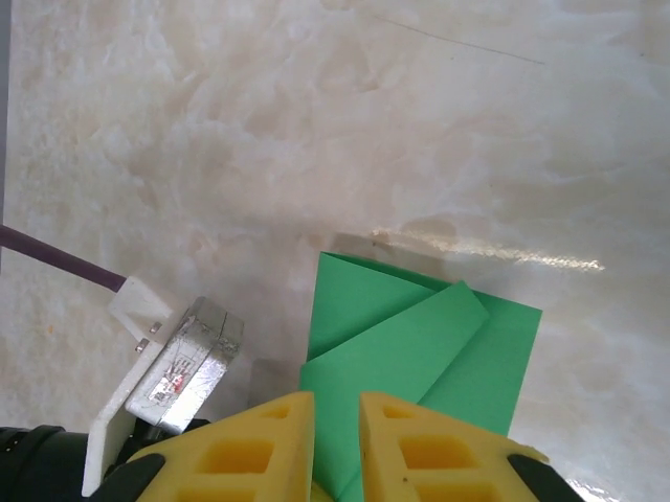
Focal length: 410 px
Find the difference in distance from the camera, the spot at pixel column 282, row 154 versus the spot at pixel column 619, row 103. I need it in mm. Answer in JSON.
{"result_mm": 83}
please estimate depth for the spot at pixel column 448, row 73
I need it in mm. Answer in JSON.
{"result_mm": 165}
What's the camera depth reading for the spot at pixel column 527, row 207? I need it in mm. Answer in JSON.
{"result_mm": 149}
